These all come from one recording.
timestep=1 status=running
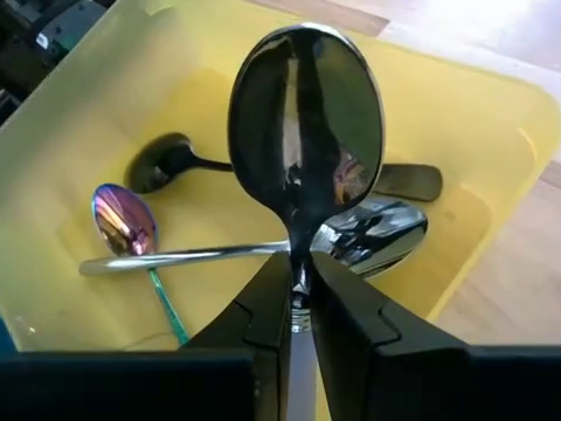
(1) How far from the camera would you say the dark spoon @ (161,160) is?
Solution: 23.4 cm.
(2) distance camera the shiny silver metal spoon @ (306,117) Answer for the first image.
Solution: 9.6 cm.
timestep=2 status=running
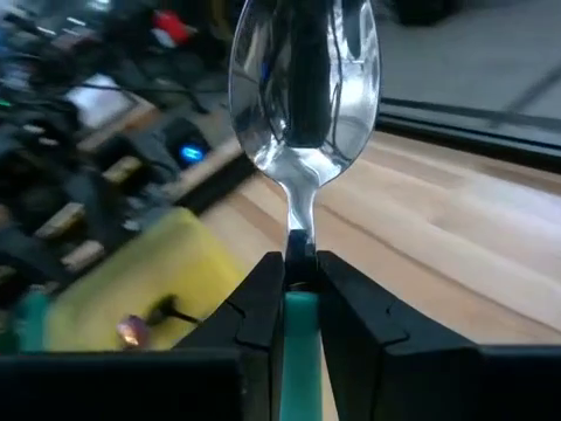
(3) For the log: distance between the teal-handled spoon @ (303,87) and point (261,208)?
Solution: 40.3 cm.
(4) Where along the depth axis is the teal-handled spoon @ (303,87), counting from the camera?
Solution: 9.8 cm.
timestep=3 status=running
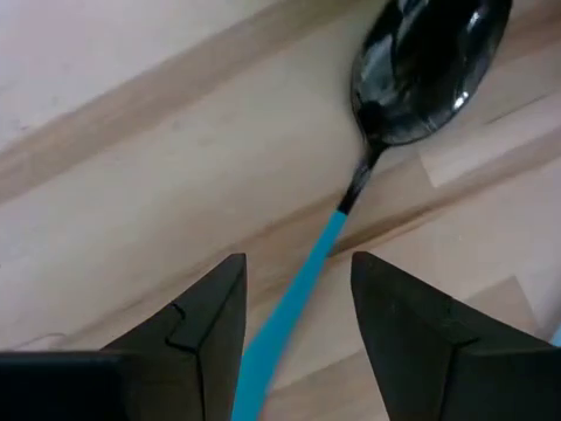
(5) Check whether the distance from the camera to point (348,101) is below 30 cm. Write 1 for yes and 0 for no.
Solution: 1
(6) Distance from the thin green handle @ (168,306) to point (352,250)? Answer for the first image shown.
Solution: 10.6 cm.
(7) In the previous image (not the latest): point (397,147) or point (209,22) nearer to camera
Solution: Point (397,147).
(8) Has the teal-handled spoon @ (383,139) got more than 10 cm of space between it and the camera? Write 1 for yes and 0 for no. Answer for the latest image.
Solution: 1
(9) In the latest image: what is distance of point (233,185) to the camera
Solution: 15.4 cm.
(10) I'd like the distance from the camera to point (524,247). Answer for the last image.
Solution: 15.9 cm.
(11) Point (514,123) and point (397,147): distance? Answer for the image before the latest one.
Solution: 170.3 cm.
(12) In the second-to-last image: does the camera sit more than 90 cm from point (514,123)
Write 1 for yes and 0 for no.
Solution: 1
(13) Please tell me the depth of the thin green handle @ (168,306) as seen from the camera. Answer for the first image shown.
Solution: 20.6 cm.
